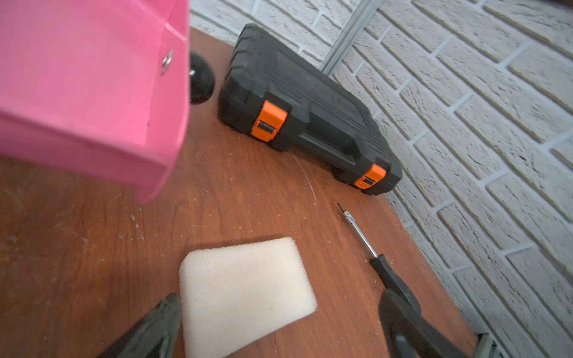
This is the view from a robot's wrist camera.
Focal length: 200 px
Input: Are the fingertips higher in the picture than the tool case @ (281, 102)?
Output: No.
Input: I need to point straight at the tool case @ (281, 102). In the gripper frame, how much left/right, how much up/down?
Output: To line the gripper up with the tool case @ (281, 102) in its own frame, it should move 0.1 cm to the left and 5.7 cm up.
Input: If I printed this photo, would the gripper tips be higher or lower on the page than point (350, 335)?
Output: The gripper tips are higher in the photo.
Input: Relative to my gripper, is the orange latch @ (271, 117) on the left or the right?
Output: Left, that's it.
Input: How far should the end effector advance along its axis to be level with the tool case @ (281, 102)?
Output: Roughly 24.3 cm.
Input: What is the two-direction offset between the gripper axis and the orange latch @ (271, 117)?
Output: Go 1.5 cm to the left and 3.9 cm up.
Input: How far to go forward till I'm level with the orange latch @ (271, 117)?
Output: Roughly 23.6 cm.
